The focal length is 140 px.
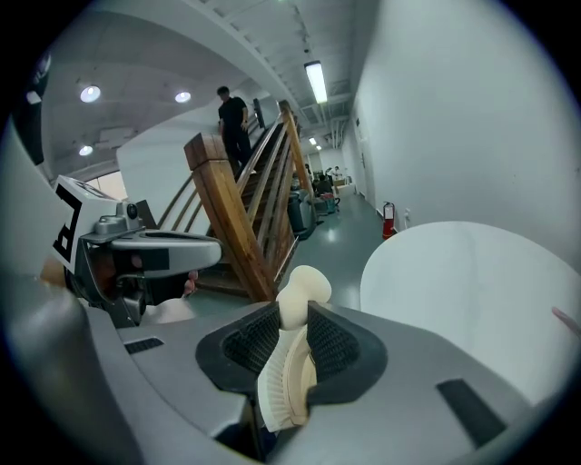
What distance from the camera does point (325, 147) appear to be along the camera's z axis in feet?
13.15

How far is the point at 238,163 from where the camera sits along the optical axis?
2.88 meters

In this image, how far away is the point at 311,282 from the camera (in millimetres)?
121

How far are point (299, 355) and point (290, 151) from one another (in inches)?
106.61

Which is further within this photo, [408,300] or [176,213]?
[176,213]

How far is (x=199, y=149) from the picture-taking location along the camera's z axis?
540mm

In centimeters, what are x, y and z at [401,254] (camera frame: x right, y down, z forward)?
(23.5, 4.2, 25.8)

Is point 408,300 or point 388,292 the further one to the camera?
point 388,292

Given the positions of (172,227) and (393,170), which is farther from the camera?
(172,227)

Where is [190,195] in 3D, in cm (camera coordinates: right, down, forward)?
(-165.3, -63.0, 182.4)

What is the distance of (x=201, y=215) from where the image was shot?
1.99m

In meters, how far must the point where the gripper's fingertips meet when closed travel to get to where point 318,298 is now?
0.03

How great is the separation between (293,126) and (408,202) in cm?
225.0

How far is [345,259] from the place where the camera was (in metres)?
1.55

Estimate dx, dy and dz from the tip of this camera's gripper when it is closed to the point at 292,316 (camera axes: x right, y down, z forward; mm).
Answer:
(5, 16, 1)

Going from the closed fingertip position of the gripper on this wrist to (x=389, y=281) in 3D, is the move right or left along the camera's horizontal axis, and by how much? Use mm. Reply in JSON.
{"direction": "right", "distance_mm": 176}

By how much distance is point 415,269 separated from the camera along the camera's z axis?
21.1 cm

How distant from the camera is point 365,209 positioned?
9.367 feet

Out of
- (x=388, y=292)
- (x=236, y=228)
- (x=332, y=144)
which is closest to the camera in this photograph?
(x=388, y=292)

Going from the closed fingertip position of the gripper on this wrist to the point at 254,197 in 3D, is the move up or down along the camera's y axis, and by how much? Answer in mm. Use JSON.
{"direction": "up", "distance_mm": 356}

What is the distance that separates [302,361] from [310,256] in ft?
4.96

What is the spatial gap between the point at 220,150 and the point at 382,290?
2.930 ft

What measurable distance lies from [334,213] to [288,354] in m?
3.07

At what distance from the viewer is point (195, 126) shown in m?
1.86

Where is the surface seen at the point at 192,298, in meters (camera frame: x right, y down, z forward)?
(-1.332, 0.820, 1.466)

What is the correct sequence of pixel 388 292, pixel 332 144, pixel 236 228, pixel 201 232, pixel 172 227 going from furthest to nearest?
pixel 332 144, pixel 201 232, pixel 172 227, pixel 236 228, pixel 388 292

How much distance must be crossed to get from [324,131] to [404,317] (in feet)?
16.28
